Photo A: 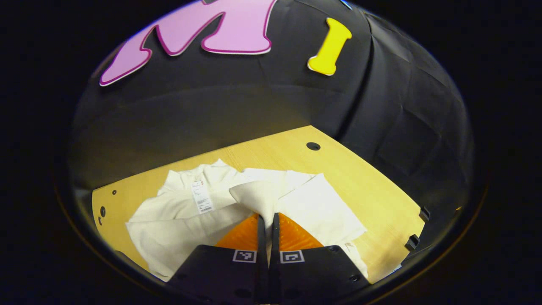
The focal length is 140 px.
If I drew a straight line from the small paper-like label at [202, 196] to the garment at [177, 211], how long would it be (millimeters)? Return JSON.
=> {"estimate_mm": 74}
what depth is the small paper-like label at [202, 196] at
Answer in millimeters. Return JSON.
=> {"estimate_mm": 265}
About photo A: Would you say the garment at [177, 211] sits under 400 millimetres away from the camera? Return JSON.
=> {"estimate": true}
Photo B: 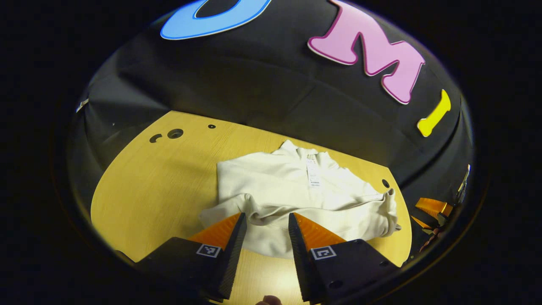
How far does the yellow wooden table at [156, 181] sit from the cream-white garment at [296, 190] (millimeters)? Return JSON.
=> {"estimate_mm": 335}
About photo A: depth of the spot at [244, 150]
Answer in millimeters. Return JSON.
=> {"estimate_mm": 427}
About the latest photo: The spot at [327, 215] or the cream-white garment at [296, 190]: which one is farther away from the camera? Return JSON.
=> {"estimate": "cream-white garment at [296, 190]"}
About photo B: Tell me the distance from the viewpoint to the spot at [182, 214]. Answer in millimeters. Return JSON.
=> {"estimate_mm": 199}
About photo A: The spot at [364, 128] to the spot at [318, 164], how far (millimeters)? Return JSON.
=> {"estimate_mm": 402}
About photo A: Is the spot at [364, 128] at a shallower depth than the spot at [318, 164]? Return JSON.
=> {"estimate": false}
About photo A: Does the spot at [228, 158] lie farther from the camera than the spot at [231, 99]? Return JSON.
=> {"estimate": true}
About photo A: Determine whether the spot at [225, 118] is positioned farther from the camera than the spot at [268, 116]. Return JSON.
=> {"estimate": false}
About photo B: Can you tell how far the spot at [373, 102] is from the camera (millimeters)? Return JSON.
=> {"estimate_mm": 267}
